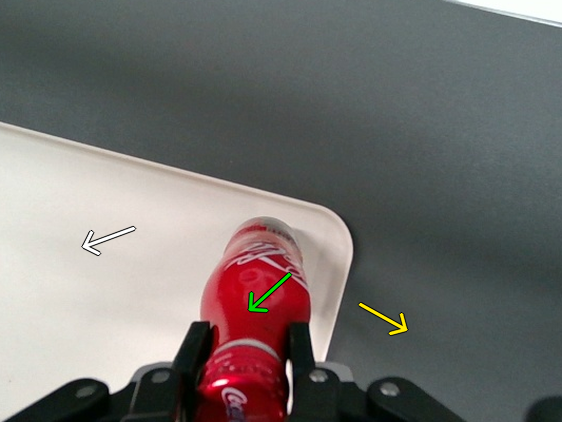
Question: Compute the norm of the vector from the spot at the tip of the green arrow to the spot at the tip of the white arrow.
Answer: 231 millimeters

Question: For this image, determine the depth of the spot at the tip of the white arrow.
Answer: 333 millimeters

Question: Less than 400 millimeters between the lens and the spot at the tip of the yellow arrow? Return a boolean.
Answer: True

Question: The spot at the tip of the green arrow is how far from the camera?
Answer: 158 millimeters

